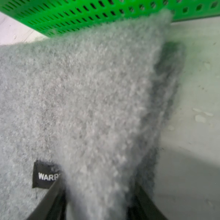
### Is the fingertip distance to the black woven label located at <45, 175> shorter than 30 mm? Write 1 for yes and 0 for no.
0

